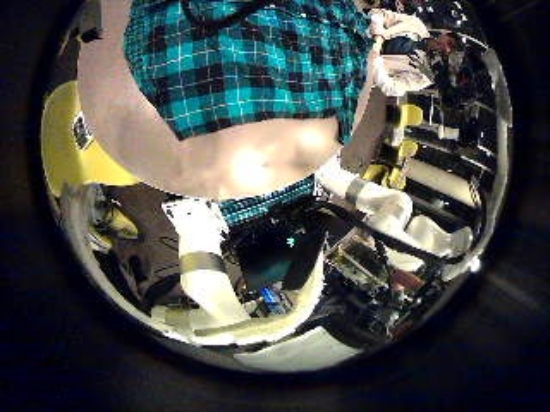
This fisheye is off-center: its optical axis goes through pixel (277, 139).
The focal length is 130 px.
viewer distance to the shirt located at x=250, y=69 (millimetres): 193
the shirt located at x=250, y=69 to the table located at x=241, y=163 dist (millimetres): 170
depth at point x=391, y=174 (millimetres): 2427
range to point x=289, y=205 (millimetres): 430
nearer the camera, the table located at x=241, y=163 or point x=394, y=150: table located at x=241, y=163
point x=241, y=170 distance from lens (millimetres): 245
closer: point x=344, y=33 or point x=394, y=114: point x=344, y=33
